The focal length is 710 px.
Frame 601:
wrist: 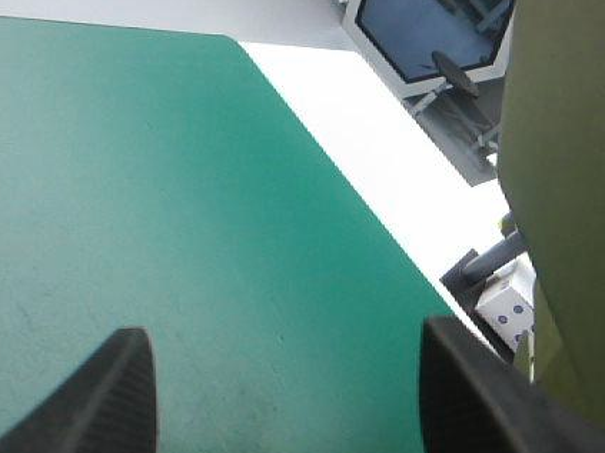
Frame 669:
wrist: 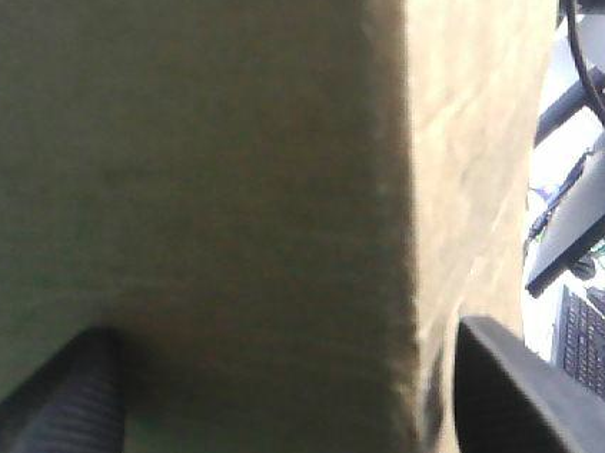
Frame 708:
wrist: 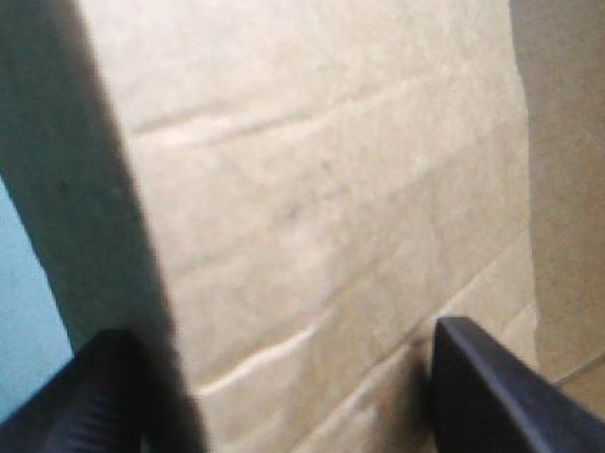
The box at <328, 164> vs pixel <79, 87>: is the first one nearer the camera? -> no
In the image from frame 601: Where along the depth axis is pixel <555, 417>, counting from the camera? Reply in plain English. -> Approximately 9 centimetres.
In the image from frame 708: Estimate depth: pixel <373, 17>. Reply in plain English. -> The depth is 12 centimetres.
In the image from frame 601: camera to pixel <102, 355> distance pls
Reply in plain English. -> Around 10 centimetres.
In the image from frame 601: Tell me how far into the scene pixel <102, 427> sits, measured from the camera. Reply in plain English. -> It's 9 centimetres away.
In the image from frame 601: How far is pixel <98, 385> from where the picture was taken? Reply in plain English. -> I'd say 10 centimetres.
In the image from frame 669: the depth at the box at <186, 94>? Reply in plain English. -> The box at <186, 94> sits about 9 centimetres away.
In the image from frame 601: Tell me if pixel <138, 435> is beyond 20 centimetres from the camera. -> no
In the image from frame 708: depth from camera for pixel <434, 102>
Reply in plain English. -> 13 centimetres.
